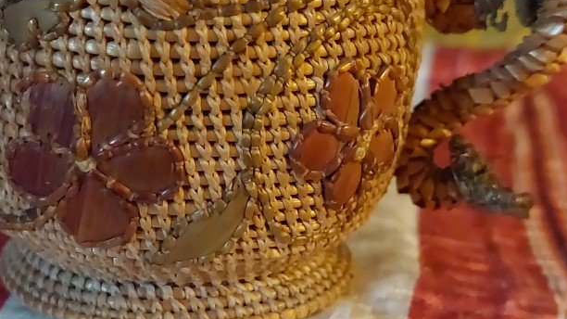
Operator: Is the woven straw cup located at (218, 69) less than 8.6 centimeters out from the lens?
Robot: No
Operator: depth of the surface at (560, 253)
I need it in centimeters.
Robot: Approx. 26.7 centimeters
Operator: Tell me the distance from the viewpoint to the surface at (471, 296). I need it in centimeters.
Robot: Approx. 24.8 centimeters
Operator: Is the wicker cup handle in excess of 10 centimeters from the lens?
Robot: Yes
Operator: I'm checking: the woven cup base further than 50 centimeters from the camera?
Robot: No
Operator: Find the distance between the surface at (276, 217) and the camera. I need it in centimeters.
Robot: Approx. 21.7 centimeters
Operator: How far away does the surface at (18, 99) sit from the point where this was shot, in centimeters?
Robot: Approx. 21.4 centimeters
